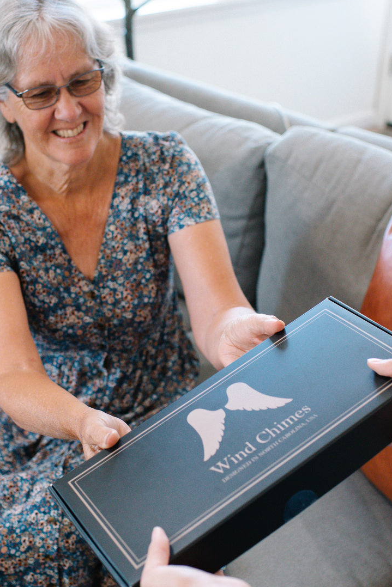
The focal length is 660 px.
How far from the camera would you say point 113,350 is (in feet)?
4.54

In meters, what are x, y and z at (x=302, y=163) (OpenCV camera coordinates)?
(0.23, -0.28, 1.47)

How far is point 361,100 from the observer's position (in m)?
4.47

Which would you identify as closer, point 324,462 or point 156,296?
point 324,462

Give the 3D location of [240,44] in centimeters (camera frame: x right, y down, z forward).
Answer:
(24, -137, 375)

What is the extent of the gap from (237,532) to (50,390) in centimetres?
46

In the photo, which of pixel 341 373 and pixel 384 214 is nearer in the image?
pixel 341 373

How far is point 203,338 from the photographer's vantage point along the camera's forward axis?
1251mm

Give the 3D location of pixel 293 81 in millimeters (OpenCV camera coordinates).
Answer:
(584, -1273, 4079)

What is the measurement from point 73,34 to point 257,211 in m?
0.60

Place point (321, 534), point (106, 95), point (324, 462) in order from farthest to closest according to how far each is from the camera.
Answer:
1. point (106, 95)
2. point (321, 534)
3. point (324, 462)

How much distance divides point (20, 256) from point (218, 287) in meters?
0.39

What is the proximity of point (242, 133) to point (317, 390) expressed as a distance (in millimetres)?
959

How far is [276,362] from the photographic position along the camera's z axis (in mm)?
883

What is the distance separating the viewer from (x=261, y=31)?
12.4 feet

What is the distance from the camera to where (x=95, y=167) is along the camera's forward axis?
4.43 feet

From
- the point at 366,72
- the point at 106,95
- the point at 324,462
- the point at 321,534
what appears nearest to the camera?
the point at 324,462

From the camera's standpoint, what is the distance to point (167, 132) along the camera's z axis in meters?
1.67

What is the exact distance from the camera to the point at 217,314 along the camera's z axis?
1230mm

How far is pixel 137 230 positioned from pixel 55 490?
64 cm

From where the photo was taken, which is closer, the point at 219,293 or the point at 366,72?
the point at 219,293

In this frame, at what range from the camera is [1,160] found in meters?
1.35

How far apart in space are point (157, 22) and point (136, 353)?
2.47 m
